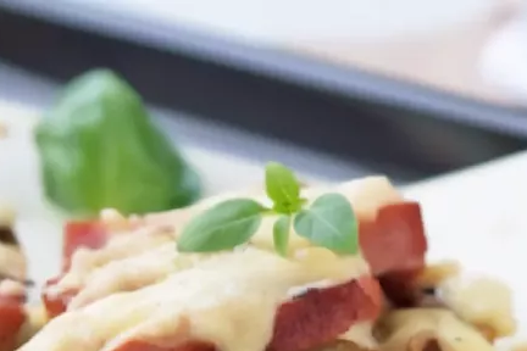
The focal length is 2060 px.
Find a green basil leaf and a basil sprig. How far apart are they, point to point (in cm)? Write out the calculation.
Green basil leaf: at (110, 151), depth ≈ 41.5 cm
Basil sprig: at (289, 211), depth ≈ 29.6 cm
Difference across the image ≈ 3.6 cm
Depth difference = 41.5 − 29.6 = 11.9 cm
Total distance = √(difference across the image² + depth difference²) = √(3.6² + 11.9²) = 12.4 cm
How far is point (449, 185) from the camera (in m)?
0.36
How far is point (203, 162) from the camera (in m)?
0.43
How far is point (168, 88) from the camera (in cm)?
46.0
